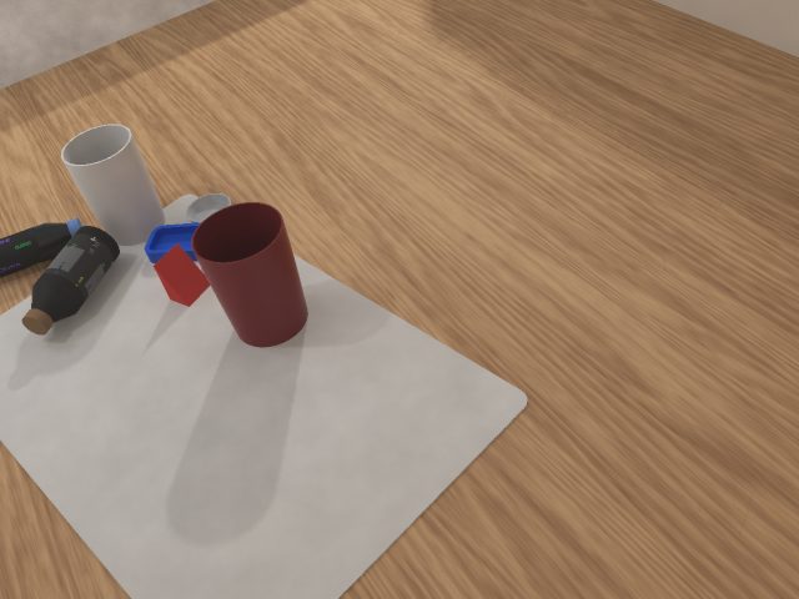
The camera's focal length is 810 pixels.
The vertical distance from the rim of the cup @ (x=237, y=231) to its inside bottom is 5 in.
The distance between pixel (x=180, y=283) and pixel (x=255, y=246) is 5 in.
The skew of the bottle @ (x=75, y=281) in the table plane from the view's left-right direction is 74°.
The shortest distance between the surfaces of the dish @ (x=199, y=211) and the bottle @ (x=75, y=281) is 4 in.
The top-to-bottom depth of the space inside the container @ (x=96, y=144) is 5 in.
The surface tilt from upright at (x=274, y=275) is 2°.
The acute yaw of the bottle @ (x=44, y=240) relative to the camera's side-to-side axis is 22°.
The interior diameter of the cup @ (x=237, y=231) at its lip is 4 in.
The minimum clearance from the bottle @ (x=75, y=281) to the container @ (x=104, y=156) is 1 in.
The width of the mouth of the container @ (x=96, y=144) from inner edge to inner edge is 3 in.
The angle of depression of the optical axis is 44°.
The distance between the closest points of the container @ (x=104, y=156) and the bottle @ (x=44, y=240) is 1 in.
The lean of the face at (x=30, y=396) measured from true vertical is 90°.
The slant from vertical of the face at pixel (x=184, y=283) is 29°.
